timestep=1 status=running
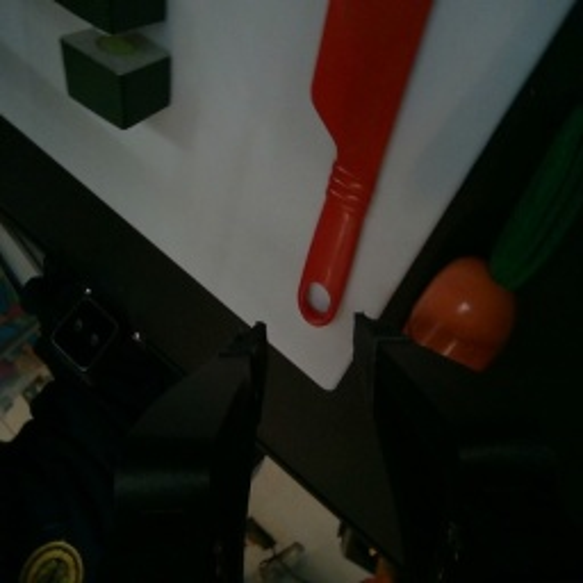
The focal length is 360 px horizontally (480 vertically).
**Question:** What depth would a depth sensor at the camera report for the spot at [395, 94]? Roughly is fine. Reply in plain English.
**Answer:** The spot at [395, 94] appears at a camera distance of 16 centimetres.

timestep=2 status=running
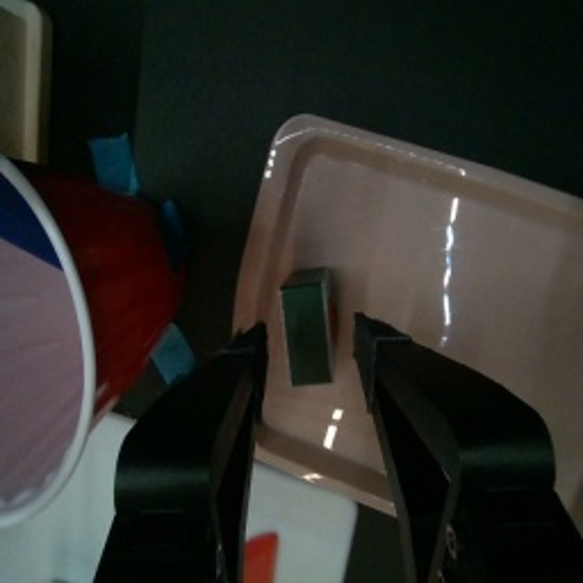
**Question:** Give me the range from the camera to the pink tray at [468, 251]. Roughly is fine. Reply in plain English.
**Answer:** The picture puts the pink tray at [468, 251] at a depth of 20 centimetres.

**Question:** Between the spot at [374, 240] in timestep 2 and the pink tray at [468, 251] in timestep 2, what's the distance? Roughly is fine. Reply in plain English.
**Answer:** The distance from the spot at [374, 240] in timestep 2 to the pink tray at [468, 251] in timestep 2 is 5 centimetres.

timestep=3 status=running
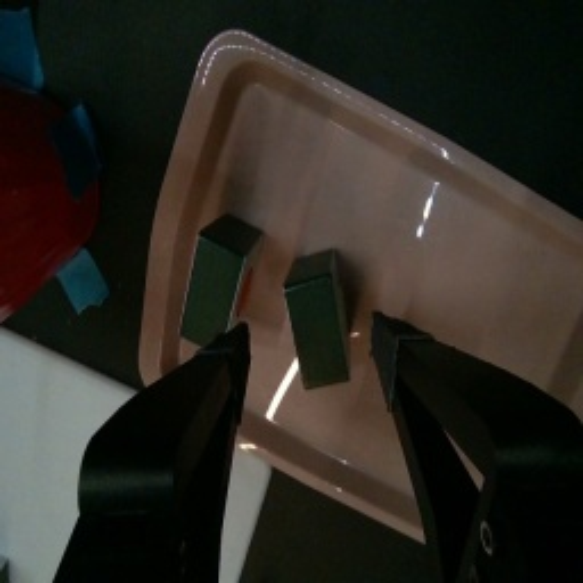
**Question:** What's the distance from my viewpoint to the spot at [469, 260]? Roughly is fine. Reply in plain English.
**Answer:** The camera sees the spot at [469, 260] at a depth of 18 centimetres.

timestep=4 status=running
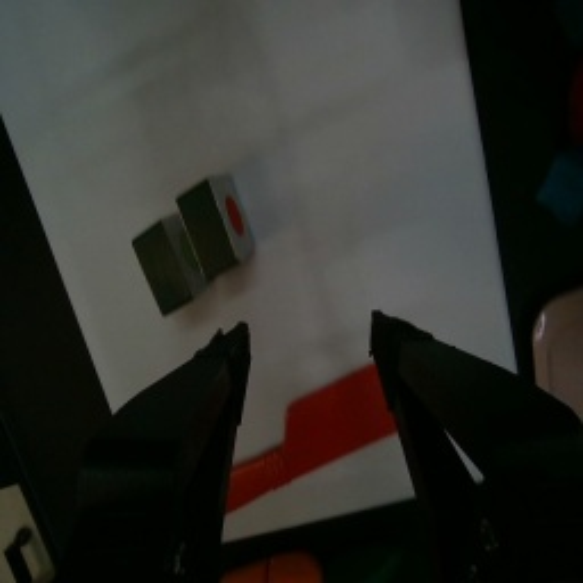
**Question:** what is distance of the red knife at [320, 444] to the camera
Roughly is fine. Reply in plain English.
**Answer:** The red knife at [320, 444] has a depth from the camera of 25 centimetres.

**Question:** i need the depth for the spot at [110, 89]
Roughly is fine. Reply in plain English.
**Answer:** Judging by eye, the spot at [110, 89] is 21 centimetres from the camera.

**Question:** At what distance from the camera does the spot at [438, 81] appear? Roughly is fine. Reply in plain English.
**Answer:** The spot at [438, 81] sits 19 centimetres from the camera.

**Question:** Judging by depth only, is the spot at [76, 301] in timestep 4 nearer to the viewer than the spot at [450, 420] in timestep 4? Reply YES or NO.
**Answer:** NO

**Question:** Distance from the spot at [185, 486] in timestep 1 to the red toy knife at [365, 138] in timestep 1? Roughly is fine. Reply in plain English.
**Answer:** The straight-line distance between the red toy knife at [365, 138] in timestep 1 and the spot at [185, 486] in timestep 1 is 14 centimetres.

